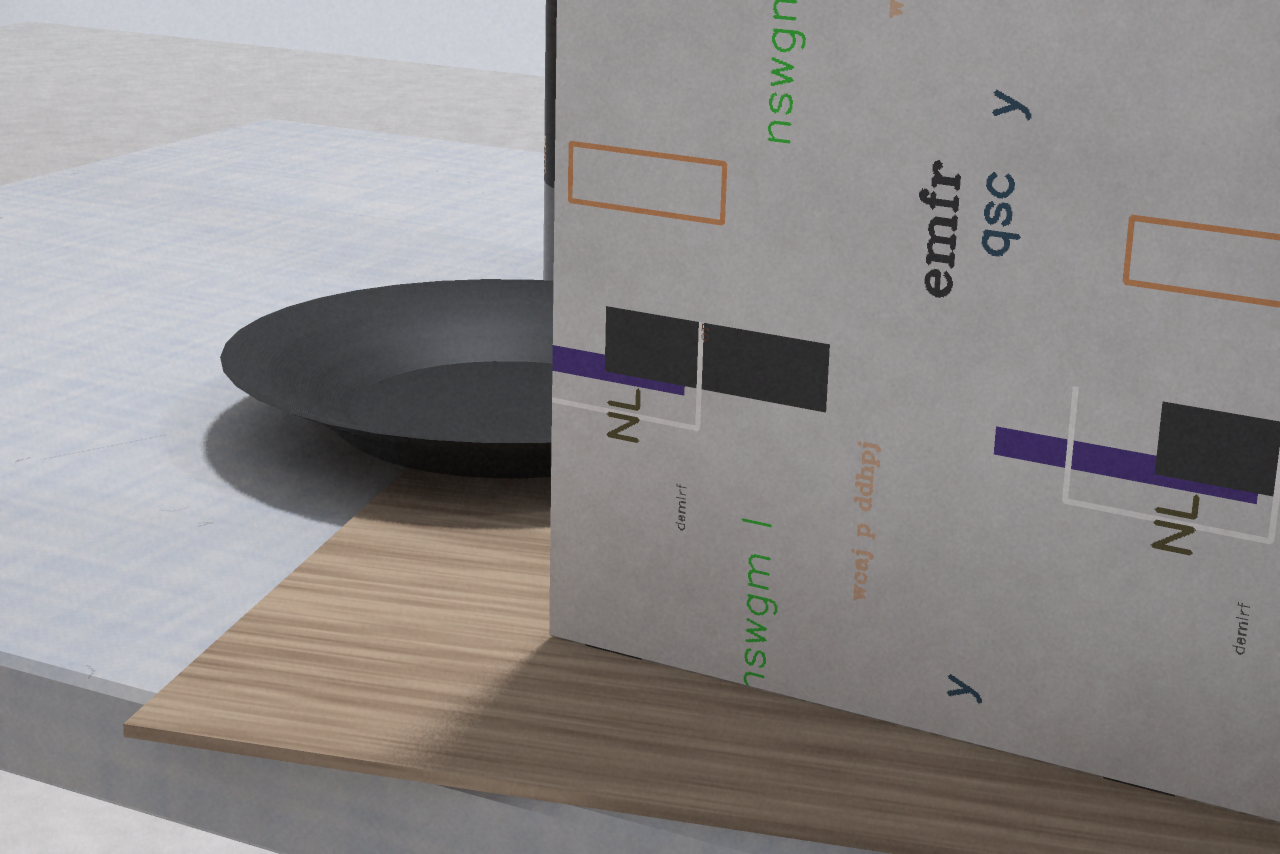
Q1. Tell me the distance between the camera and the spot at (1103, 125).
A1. 34.5 centimeters

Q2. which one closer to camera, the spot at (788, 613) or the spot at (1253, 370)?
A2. the spot at (1253, 370)

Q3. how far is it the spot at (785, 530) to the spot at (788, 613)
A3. 1.7 centimeters

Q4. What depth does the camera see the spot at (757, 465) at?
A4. 39.4 centimeters

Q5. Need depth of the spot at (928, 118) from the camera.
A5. 35.9 centimeters

